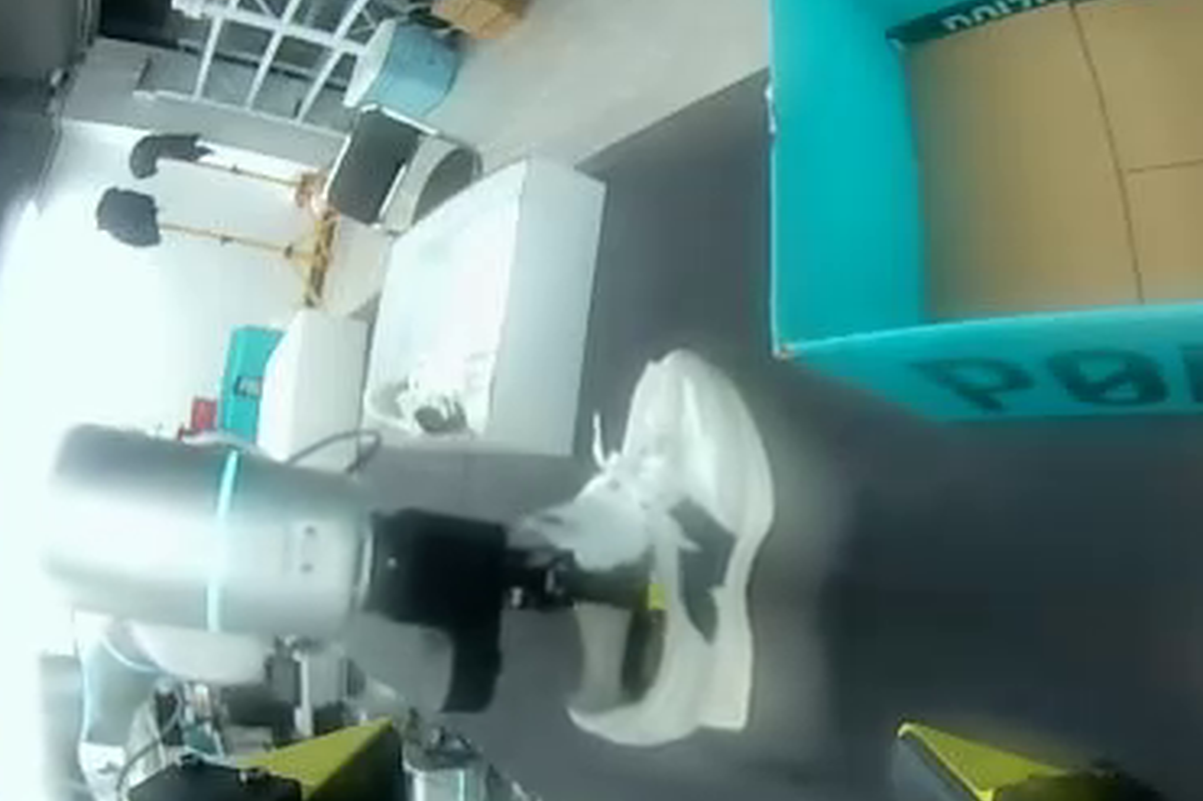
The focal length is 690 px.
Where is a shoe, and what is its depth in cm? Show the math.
Location: (672, 510)
Opposite edges: (631, 403), (695, 728)
Apparent size = sqrt((695 - 631)^2 + (728 - 403)^2) = 331 px
True size: about 23.8 cm
Distance from the camera = focal length * true size / apparent size = 690 * 23.8 / 331 = 49.6 cm
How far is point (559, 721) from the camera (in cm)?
64.8
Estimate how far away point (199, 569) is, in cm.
27.7
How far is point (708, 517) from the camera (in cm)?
46.2
